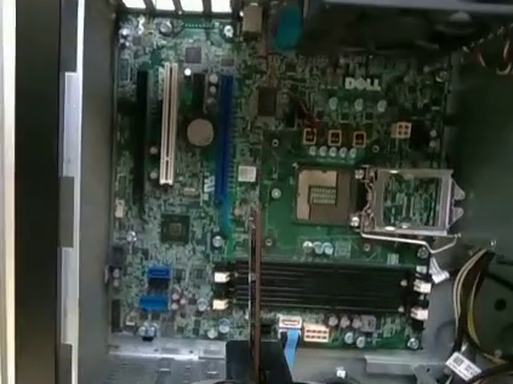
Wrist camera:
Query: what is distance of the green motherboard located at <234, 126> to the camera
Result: Roughly 35.4 cm.
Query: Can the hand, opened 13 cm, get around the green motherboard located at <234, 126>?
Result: No.
